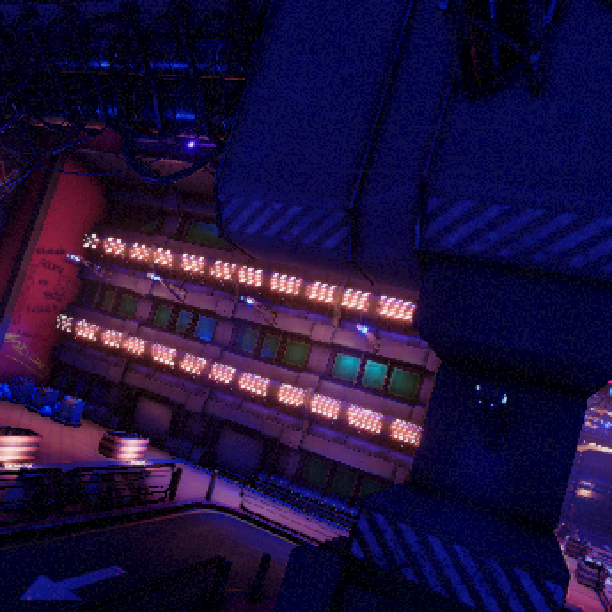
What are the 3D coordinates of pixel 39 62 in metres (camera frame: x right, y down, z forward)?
(-7.59, -6.88, 15.58)

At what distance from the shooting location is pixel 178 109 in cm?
1476

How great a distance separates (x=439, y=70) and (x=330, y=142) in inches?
91.1

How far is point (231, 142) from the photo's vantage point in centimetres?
1118

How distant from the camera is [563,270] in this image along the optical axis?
8.00 metres

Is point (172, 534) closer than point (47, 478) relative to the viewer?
No

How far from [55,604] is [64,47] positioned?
13.1 m

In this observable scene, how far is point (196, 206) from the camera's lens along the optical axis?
28.8 meters

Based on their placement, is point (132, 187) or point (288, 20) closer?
point (288, 20)

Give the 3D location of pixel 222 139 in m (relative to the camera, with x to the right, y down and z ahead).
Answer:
(-2.28, -4.42, 15.06)

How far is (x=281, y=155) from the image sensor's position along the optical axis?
10.7m

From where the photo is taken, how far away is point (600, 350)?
780cm

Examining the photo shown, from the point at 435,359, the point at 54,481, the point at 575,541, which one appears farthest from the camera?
the point at 575,541

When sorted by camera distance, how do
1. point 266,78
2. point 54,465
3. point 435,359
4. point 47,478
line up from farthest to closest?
point 435,359
point 54,465
point 47,478
point 266,78

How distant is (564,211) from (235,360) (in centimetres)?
1999

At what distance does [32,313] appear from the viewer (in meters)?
28.0

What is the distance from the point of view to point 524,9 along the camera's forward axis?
715 centimetres

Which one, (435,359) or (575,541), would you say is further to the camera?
(575,541)

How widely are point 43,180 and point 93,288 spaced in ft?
21.1

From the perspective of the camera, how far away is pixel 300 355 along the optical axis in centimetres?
2586

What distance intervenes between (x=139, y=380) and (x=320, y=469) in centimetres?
1000

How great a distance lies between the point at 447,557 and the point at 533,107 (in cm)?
612

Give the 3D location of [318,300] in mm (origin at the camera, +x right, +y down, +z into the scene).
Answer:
(428, -210, 25231)
